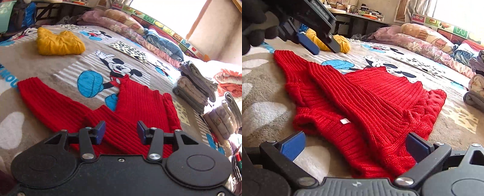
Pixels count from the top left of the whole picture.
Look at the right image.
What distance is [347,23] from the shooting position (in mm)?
2319

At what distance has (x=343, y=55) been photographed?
0.608 m

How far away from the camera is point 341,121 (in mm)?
216

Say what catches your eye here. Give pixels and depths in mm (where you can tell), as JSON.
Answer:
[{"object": "cluttered desk", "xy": [357, 12]}, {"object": "sweater", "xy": [369, 99], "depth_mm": 276}]

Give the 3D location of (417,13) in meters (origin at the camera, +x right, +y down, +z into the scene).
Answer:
(0.635, -0.966, 1.672)

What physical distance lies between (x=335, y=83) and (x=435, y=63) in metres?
1.113

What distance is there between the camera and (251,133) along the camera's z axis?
18.7 centimetres

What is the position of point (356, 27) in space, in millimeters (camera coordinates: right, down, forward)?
(-87, -1055, 2337)

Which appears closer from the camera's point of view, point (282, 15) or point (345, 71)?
point (282, 15)

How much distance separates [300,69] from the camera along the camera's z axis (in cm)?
36.0

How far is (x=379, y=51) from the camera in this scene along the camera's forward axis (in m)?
0.944

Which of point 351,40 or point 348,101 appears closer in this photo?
point 348,101

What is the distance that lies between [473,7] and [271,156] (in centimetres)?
201.6

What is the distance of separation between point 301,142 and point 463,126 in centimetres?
35.6

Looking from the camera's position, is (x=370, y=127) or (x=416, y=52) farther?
(x=416, y=52)

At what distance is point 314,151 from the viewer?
0.189 m

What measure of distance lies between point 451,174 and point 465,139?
28.5cm

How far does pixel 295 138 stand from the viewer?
0.107m
